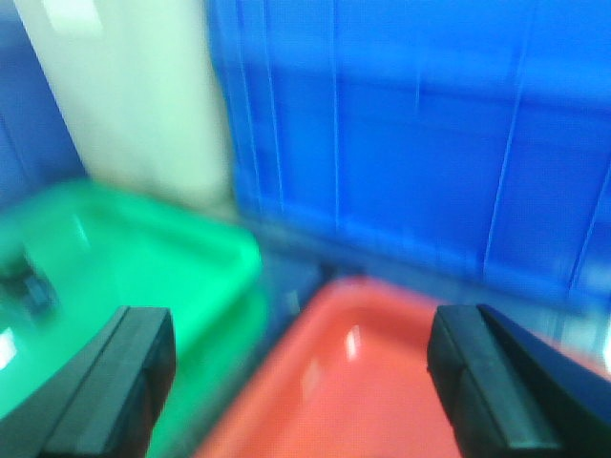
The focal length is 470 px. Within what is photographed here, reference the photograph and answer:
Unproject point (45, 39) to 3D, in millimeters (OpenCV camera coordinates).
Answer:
(-268, -181, 493)

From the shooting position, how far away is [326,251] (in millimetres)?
453

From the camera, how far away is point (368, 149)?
1.307 ft

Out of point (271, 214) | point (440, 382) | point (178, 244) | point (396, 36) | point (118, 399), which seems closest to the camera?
point (118, 399)

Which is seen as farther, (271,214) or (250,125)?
(271,214)

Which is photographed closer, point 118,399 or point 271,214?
point 118,399

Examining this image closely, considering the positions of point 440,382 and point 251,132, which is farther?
point 251,132

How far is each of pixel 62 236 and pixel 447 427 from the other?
0.41 metres

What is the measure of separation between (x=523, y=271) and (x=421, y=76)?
17.5cm

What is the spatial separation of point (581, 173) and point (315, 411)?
9.36 inches

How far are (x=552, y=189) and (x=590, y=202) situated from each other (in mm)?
25

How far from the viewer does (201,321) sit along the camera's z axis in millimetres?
343

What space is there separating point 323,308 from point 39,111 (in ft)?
1.50

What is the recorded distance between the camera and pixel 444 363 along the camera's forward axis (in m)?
0.10

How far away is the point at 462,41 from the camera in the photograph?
0.32 m

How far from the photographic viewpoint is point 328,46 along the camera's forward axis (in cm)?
37.3

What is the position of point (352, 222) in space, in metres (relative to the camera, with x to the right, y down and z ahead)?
(0.047, 0.008, 0.450)

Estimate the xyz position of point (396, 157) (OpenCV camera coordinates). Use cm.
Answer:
(7.7, -4.7, 38.9)

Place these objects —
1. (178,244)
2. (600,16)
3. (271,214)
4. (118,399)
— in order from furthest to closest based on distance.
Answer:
1. (271,214)
2. (178,244)
3. (600,16)
4. (118,399)

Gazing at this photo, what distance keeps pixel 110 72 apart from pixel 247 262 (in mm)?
243

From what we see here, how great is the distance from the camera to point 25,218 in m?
0.47

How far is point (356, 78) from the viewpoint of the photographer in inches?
14.67

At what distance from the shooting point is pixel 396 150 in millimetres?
385
